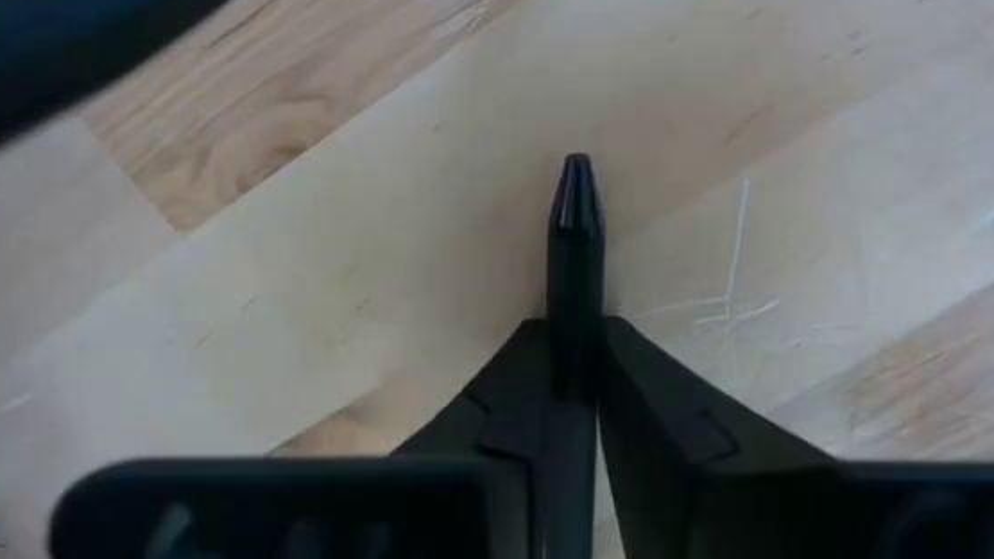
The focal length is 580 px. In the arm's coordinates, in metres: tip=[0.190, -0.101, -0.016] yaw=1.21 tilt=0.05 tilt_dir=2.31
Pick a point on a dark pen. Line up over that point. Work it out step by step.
Dark pen: at (574, 251)
Going straight down, the gripper lands at: (579, 348)
Gap right in the picture ≈ -0.002 m
Gap up in the picture ≈ 0.022 m
Picture right, in the arm's axes = (cos(yaw), sin(yaw)) = (cos(1.21), sin(1.21)) = (0.353, 0.936)
Picture up, in the arm's axes = (-sin(yaw), cos(yaw)) = (-0.936, 0.353)
Move = gap right × picture right + gap up × picture up = -0.002 × (0.353, 0.936) + 0.022 × (-0.936, 0.353) = (-0.021, 0.006) m
Target = tip + move = (0.190, -0.101) + (-0.021, 0.006) = (0.169, -0.095) m
Length of the move = √((-0.021)² + 0.006²) = 0.022 m
Lined up already (within 0.02 m)? 0.022 ≥ 0.02, so no
